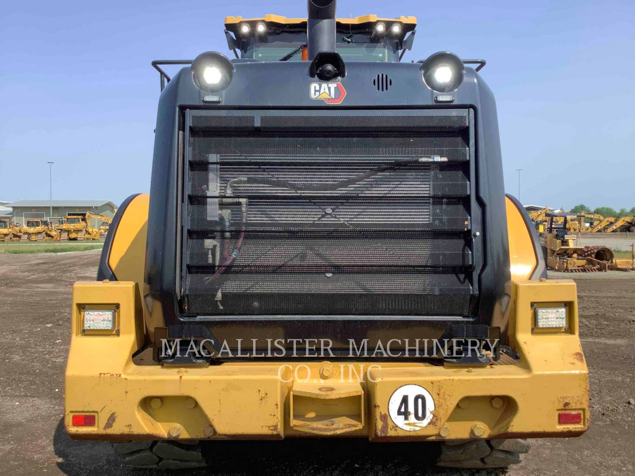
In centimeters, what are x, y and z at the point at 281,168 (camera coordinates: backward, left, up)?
(-291, 20, 39)

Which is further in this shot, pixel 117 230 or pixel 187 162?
pixel 117 230

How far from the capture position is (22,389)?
5.44 meters

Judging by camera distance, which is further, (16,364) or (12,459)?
(16,364)

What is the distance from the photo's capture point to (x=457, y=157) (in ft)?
9.37

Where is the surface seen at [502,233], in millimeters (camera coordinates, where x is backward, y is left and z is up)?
(-2836, -993, 25)

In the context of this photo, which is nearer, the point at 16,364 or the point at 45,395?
the point at 45,395

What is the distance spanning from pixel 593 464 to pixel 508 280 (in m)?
1.76

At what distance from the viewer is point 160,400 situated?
2.73m

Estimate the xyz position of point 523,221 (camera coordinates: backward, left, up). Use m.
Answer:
(-3.50, -1.37, 0.11)

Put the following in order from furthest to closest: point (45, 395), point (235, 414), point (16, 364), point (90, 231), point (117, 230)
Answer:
1. point (90, 231)
2. point (16, 364)
3. point (45, 395)
4. point (117, 230)
5. point (235, 414)

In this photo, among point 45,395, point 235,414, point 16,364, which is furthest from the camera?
point 16,364

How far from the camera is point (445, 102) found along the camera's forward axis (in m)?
2.85

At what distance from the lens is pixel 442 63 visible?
111 inches

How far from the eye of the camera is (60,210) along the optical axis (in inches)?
3088

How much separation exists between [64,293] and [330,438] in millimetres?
10904

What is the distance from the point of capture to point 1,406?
492 centimetres

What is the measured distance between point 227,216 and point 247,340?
0.70 meters

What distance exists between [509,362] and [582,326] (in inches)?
259

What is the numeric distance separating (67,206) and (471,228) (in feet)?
277

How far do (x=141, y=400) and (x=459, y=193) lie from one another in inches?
77.9

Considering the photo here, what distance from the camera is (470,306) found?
2861 mm

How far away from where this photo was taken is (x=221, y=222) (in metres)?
2.89
